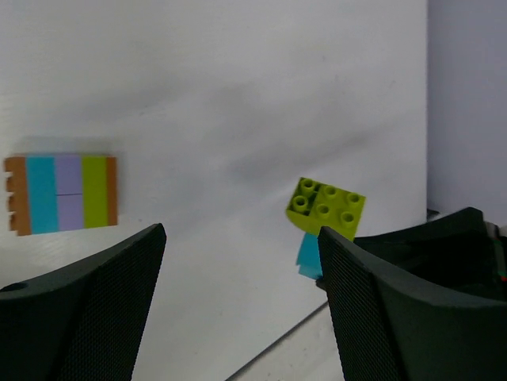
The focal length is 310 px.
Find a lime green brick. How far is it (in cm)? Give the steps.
Position in the image: (93, 164)
Edges: (94, 156), (96, 227)
Apparent size = √((96 - 94)² + (227 - 156)²) = 71 px
Real size ≈ 6.4 cm
Distance from the camera = focal length × real size / apparent size = 310 × 6.4 / 71 = 27.9 cm
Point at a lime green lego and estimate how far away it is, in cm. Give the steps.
Position in the image: (318, 205)
Edges: (290, 200), (359, 221)
Apparent size = √((359 - 290)² + (221 - 200)²) = 72 px
Real size ≈ 4.7 cm
Distance from the camera = focal length × real size / apparent size = 310 × 4.7 / 72 = 20.2 cm
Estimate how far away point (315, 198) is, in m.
0.211
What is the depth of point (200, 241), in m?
0.383
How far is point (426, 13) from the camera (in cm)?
57.4
